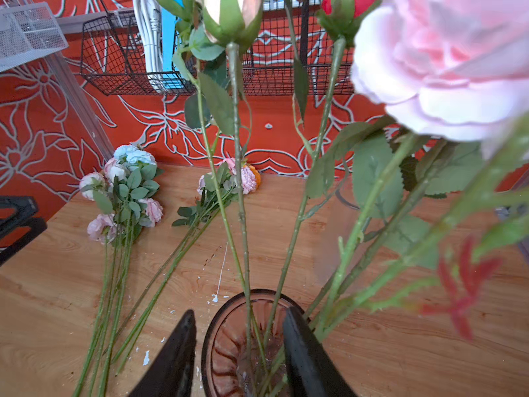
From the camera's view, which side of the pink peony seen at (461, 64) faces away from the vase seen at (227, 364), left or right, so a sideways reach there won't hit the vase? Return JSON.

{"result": "right"}

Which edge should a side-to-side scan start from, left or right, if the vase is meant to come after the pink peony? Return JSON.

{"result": "right"}

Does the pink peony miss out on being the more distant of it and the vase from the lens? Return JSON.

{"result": "yes"}

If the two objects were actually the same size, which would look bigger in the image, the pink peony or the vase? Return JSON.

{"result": "the pink peony"}

